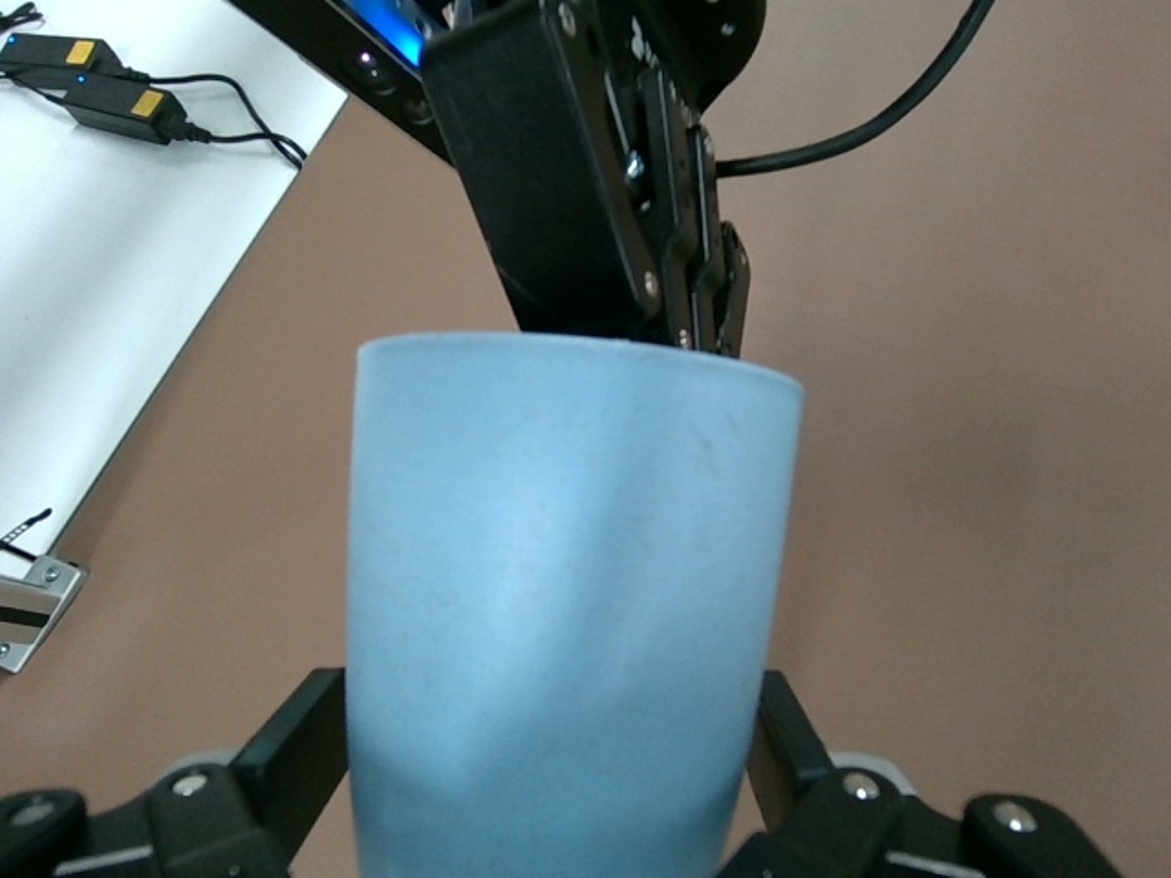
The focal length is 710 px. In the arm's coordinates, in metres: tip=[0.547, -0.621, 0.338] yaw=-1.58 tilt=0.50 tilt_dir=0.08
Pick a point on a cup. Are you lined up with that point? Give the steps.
Cup: pixel (571, 502)
Where the gripper would land: (546, 714)
Offset right in the picture ≈ 0.014 m
Offset up in the picture ≈ 0.024 m
Picture right, in the arm's axes = (cos(yaw), sin(yaw)) = (cos(-1.58), sin(-1.58)) = (-0.009, -1.000)
Picture up, in the arm's axes = (-sin(yaw), cos(yaw)) = (1.000, -0.009)
Move = offset right × picture right + offset up × picture up = 0.014 × (-0.009, -1.000) + 0.024 × (1.000, -0.009) = (0.024, -0.014) m
Target = tip + move = (0.547, -0.621) + (0.024, -0.014) = (0.571, -0.635) m
Length of the move = √(0.024² + (-0.014)²) = 0.028 m
Lined up (within 0.02 m)? 0.028 ≥ 0.02, so no
